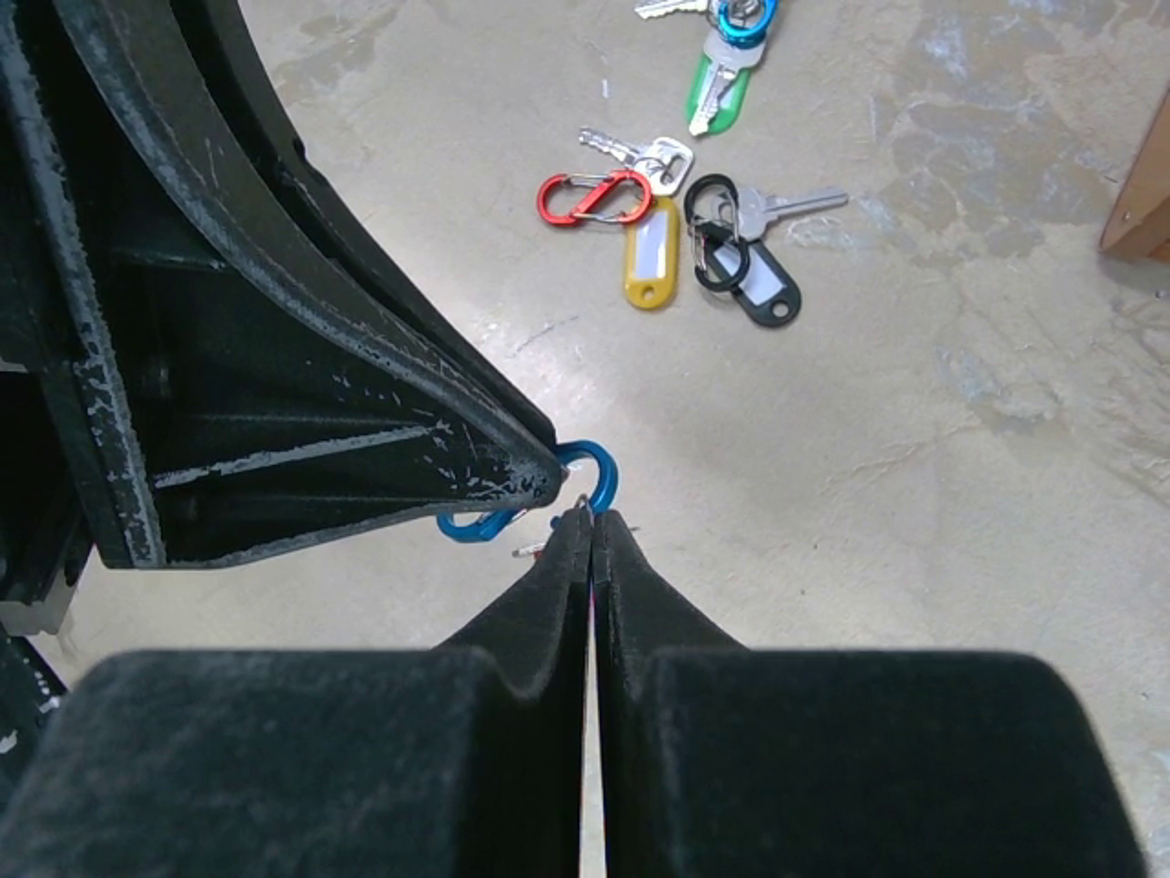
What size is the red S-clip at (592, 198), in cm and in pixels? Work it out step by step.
Real size ≈ 5.0 cm
Opposite edges: (538, 200), (651, 196)
Size in pixels = sqrt((651 - 538)^2 + (200 - 196)^2) = 113 px
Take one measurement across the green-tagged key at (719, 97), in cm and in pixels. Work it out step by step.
Real size ≈ 3.9 cm
Opposite edges: (709, 132), (734, 46)
Size in pixels = sqrt((734 - 709)^2 + (132 - 46)^2) = 90 px
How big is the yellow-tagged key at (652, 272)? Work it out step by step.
Real size ≈ 4.4 cm
Opposite edges: (652, 207), (652, 308)
Size in pixels = 308 - 207 = 101 px
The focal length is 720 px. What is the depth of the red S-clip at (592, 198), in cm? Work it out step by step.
Depth = focal length * real size / size in pixels = 720 * 5.0 / 113 = 31.9 cm
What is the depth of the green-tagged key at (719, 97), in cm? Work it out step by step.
Depth = focal length * real size / size in pixels = 720 * 3.9 / 90 = 31.2 cm
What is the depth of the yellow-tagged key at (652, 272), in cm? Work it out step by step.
Depth = focal length * real size / size in pixels = 720 * 4.4 / 101 = 31.4 cm
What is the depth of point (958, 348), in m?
0.267
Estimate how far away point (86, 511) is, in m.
0.115
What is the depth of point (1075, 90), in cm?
26.9
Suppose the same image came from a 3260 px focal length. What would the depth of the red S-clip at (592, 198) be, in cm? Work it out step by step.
Depth = focal length * real size / size in pixels = 3260 * 5.0 / 113 = 144.2 cm
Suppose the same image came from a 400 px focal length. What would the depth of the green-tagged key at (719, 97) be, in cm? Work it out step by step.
Depth = focal length * real size / size in pixels = 400 * 3.9 / 90 = 17.3 cm
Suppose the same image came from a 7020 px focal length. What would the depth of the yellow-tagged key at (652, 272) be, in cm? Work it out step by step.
Depth = focal length * real size / size in pixels = 7020 * 4.4 / 101 = 305.8 cm
